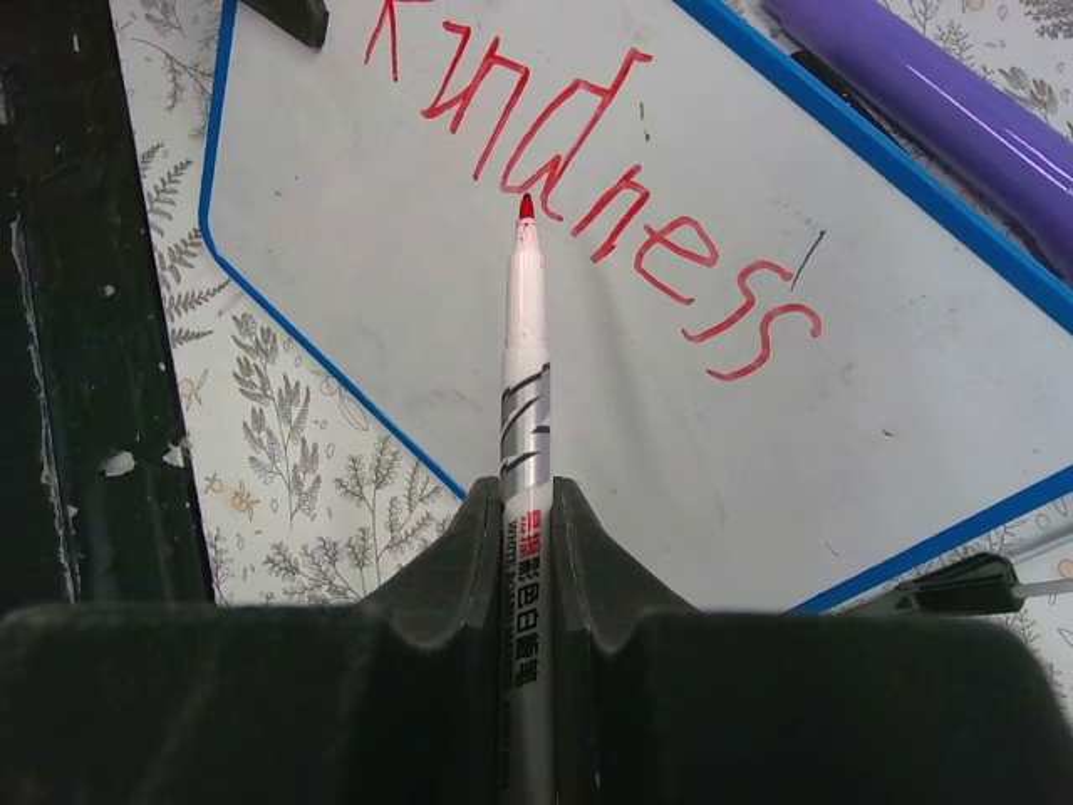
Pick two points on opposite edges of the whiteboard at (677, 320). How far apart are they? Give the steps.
Actual span ≈ 25.1 cm
Endpoints: (328, 31), (949, 546)
Span in the image = √((949 - 328)² + (546 - 31)²) = 807 px
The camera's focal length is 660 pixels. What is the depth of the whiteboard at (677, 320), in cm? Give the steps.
Depth = focal length · actual span / span in the image = 660 · 25.1 / 807 = 20.5 cm
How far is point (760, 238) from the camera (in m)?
0.176
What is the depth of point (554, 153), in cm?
19.5
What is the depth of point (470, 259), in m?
0.231
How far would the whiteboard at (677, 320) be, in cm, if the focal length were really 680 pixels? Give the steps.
Depth = focal length · actual span / span in the image = 680 · 25.1 / 807 = 21.1 cm
